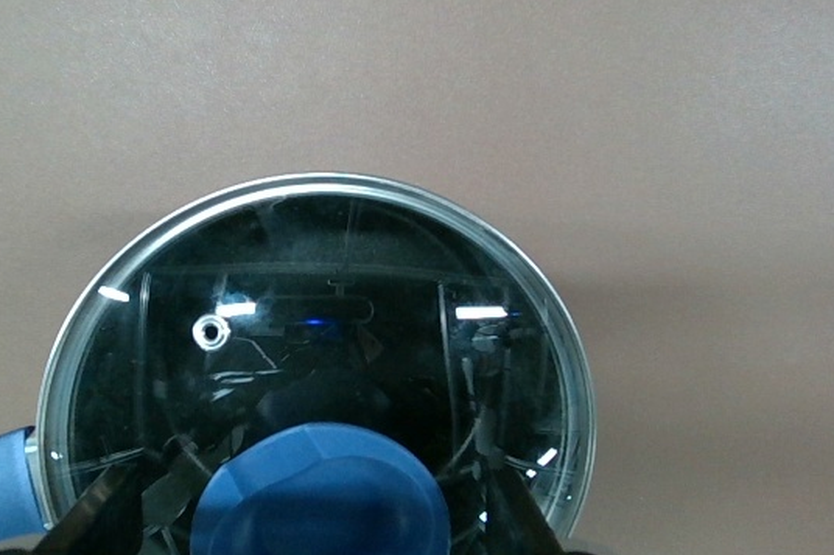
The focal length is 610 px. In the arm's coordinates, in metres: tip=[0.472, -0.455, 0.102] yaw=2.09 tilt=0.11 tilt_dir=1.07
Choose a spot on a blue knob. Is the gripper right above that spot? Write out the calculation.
Blue knob: pixel (316, 526)
Where the gripper would land: (315, 481)
Error right in the image: about 0.000 m
Error up in the image: about 0.004 m
Image right, in the arm's axes = (cos(yaw), sin(yaw)) = (cos(2.09), sin(2.09)) = (-0.496, 0.868)
Image up, in the arm's axes = (-sin(yaw), cos(yaw)) = (-0.868, -0.496)
Move = error right * image right + error up * image up = 0.000 * (-0.496, 0.868) + 0.004 * (-0.868, -0.496) = (-0.003, -0.002) m
Target = tip + move = (0.472, -0.455) + (-0.003, -0.002) = (0.469, -0.457) m
Distance to move = sqrt((-0.003)^2 + (-0.002)^2) = 0.004 m
Lined up (within 0.02 m)? 0.004 < 0.02, so yes
